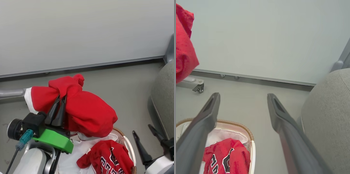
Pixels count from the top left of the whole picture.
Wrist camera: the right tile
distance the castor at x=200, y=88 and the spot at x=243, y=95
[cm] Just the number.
27.0
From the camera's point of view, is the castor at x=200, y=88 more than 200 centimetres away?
no
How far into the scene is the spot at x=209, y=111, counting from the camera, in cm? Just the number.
8.0
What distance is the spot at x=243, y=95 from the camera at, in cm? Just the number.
72.0
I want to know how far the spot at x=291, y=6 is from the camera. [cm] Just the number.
51.4
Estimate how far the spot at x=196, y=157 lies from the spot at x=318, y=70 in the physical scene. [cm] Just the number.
72.8
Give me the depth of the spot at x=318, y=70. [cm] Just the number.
69.6
